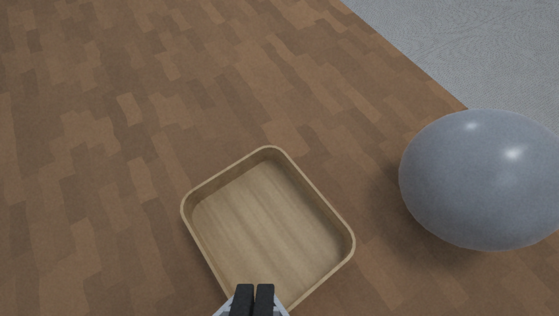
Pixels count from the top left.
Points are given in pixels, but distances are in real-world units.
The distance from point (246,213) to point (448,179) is 101 millimeters.
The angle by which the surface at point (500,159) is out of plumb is 67°.
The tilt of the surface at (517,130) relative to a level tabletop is 10°.
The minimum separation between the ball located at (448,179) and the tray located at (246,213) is 30 millimeters.
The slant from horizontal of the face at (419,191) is 78°.
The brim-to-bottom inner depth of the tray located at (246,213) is 16 millimeters.
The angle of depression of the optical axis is 62°.
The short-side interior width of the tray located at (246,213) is 62 millimeters.
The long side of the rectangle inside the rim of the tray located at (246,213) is 73 millimeters.
